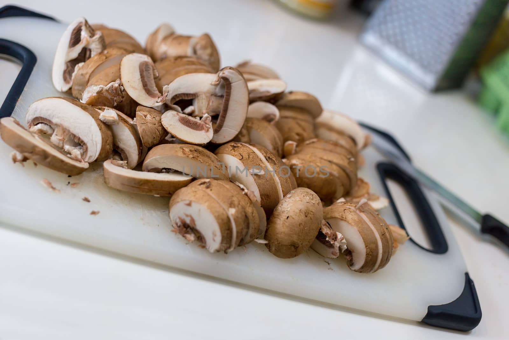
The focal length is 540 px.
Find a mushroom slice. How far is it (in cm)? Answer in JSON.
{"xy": [73, 127], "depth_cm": 30.5}
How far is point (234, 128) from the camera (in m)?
0.34
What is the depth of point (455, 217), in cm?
44.0
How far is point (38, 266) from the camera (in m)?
0.28
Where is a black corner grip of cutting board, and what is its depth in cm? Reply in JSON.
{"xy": [457, 310], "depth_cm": 33.2}
